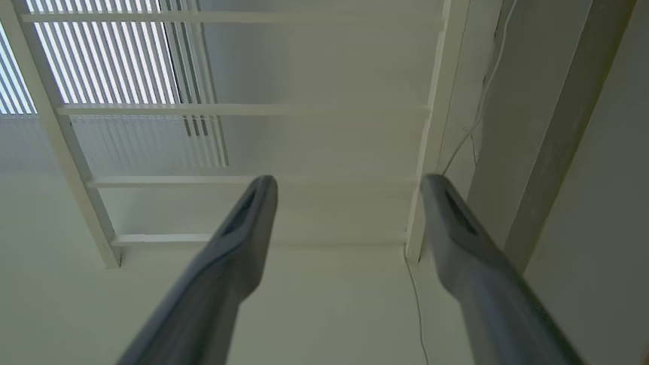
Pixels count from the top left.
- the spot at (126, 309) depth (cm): 105.0
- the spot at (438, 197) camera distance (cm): 9.3
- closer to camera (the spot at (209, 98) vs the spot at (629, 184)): spot at (629, 184)
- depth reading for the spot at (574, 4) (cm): 56.3
